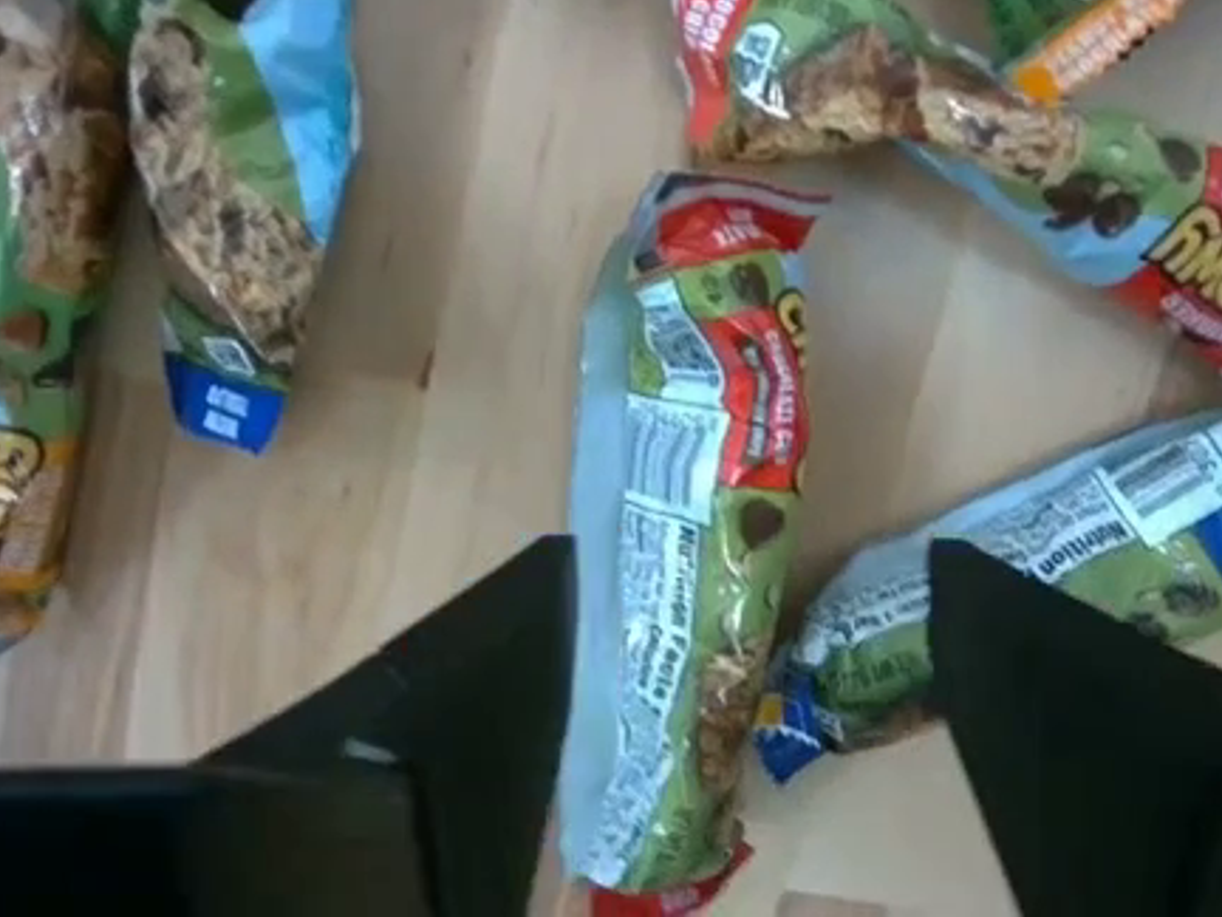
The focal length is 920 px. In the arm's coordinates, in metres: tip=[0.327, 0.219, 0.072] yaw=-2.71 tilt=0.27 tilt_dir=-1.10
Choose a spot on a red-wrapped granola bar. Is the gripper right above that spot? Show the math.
Red-wrapped granola bar: pixel (691, 465)
Spot straight below the gripper: (736, 516)
Offset right in the picture ≈ -0.007 m
Offset up in the picture ≈ 0.008 m
Picture right, in the arm's axes = (cos(yaw), sin(yaw)) = (cos(-2.71), sin(-2.71)) = (-0.908, -0.418)
Picture up, in the arm's axes = (-sin(yaw), cos(yaw)) = (0.418, -0.908)
Move = offset right · picture right + offset up · picture up = -0.007 · (-0.908, -0.418) + 0.008 · (0.418, -0.908) = (0.010, -0.004) m
Goal = tip + move = (0.327, 0.219) + (0.010, -0.004) = (0.337, 0.215) m
Length of the move = √(0.010² + (-0.004)²) = 0.011 m
Lined up (within 0.02 m)? 0.011 < 0.02, so yes
